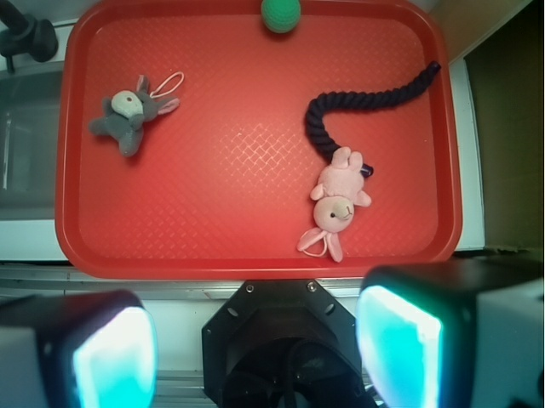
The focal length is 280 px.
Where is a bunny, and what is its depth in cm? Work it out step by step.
Position in the image: (337, 191)
Edges: (310, 192), (354, 214)
Size in pixels = sqrt((354 - 310)^2 + (214 - 192)^2) = 49 px
Actual size: about 4.6 cm
Depth = focal length * actual size / size in pixels = 280 * 4.6 / 49 = 26.3 cm
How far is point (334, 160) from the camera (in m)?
0.267
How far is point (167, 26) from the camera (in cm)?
29.8
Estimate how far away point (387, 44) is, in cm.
30.4
